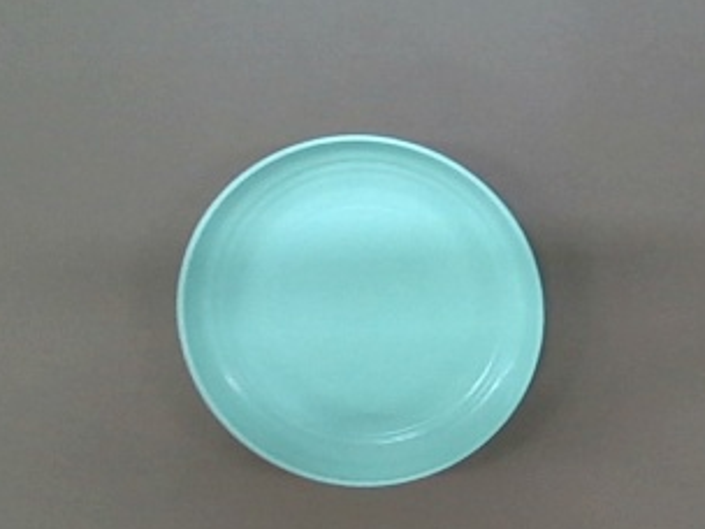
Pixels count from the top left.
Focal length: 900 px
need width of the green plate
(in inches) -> 7.7 inches
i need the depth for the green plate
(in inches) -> 19.8 inches
